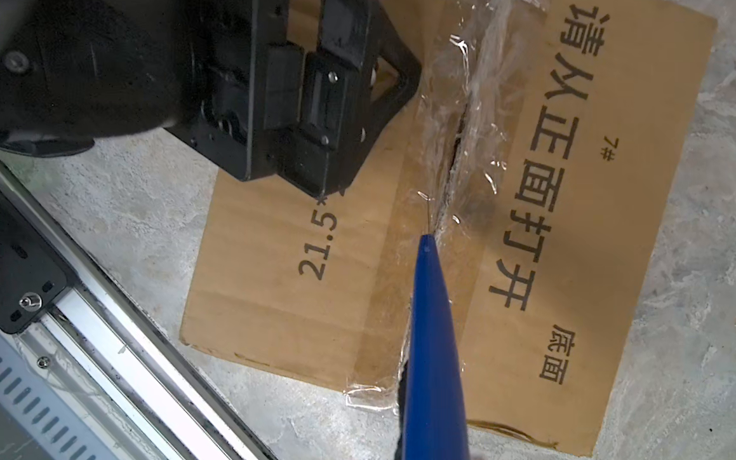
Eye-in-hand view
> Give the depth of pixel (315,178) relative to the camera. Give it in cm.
Its depth is about 17.1 cm.
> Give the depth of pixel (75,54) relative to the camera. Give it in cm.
Its depth is about 13.1 cm.
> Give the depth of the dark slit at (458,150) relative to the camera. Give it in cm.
Its depth is about 20.6 cm.
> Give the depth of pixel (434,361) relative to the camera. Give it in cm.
Its depth is about 9.1 cm.
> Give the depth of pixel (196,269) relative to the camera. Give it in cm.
Its depth is about 21.8 cm.
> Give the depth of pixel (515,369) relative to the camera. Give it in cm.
Its depth is about 19.9 cm.
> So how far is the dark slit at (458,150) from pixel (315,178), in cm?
Straight line: 7.4 cm.
